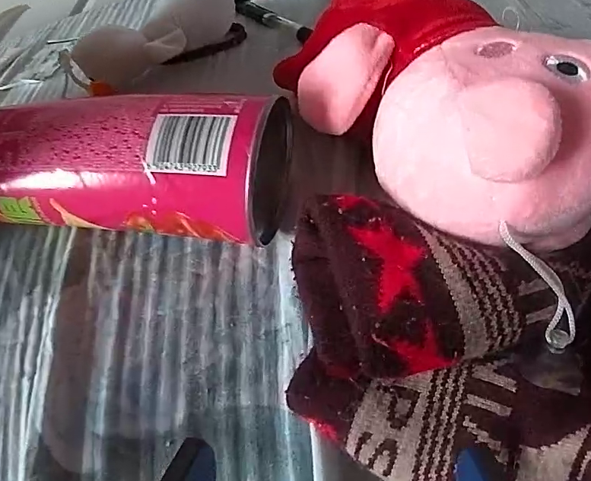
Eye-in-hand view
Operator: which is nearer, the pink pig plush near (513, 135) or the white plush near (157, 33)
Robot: The pink pig plush.
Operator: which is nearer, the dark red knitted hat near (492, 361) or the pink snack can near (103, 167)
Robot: The dark red knitted hat.
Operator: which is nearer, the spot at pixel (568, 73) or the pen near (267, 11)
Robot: The spot at pixel (568, 73).
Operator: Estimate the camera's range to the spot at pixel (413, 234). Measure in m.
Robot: 0.153 m.
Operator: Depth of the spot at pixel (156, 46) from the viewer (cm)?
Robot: 29.2 cm.
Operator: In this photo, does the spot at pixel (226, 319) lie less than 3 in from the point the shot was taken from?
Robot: No.
